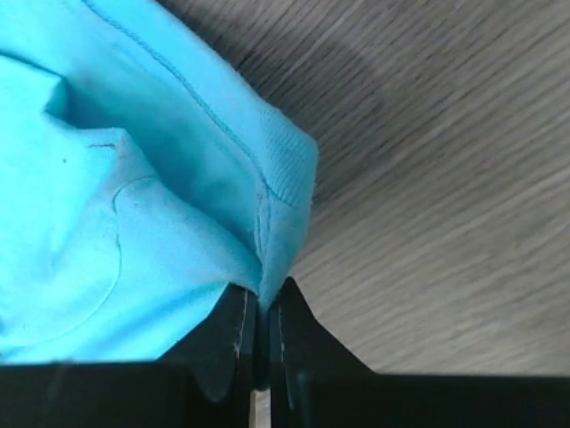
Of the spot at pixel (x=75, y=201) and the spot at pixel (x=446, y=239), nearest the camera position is the spot at pixel (x=446, y=239).
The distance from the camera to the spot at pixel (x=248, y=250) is 171 mm.
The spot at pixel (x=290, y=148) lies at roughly 147 mm from the camera.
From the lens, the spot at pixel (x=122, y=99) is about 182 mm away.
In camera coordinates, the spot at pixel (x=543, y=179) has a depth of 143 mm.
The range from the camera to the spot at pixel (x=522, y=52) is 132 mm.
